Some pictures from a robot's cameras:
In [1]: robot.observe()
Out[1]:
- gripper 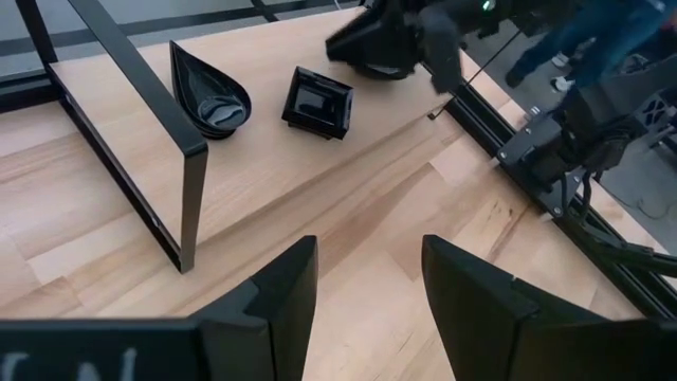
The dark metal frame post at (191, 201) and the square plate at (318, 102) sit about 20.5 cm from each other.
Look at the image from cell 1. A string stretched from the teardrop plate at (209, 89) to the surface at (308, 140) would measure 9.9 cm.
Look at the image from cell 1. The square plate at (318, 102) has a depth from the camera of 34.6 cm.
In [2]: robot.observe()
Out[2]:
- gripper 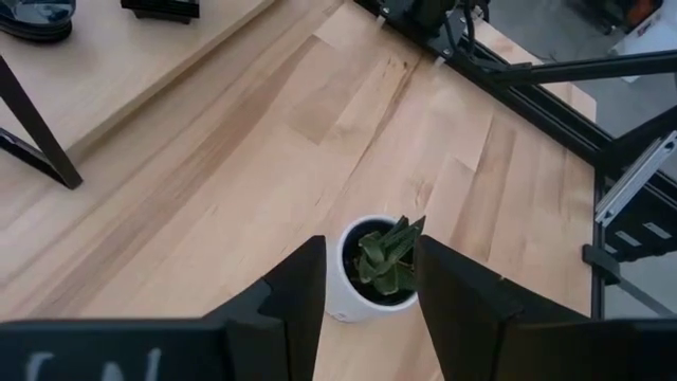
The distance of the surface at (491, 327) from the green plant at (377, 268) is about 18.6 cm.
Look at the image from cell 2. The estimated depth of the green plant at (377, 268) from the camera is 24.6 cm.
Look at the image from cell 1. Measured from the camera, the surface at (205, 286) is 28.1 cm away.
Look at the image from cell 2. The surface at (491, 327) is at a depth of 6.2 cm.
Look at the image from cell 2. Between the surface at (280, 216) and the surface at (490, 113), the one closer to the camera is the surface at (280, 216).
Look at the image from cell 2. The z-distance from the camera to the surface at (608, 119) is 248.3 cm.
